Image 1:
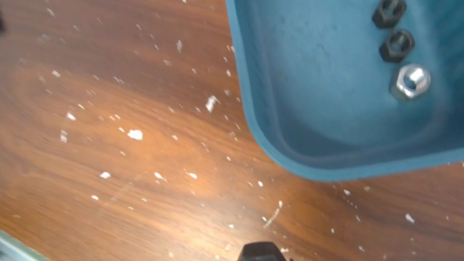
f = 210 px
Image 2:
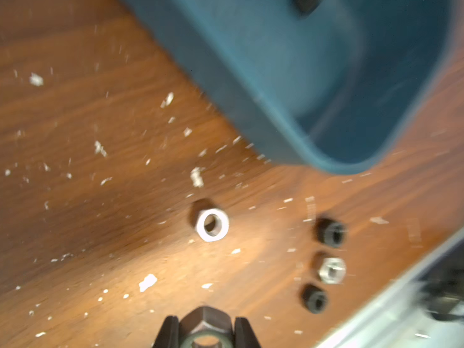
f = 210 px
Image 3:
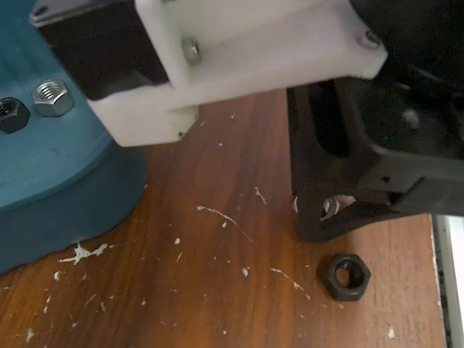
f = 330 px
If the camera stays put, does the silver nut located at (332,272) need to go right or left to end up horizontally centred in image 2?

left

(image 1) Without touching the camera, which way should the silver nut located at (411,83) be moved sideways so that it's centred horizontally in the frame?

left

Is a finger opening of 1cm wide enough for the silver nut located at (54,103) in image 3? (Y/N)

N

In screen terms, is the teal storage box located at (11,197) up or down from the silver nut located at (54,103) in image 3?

down

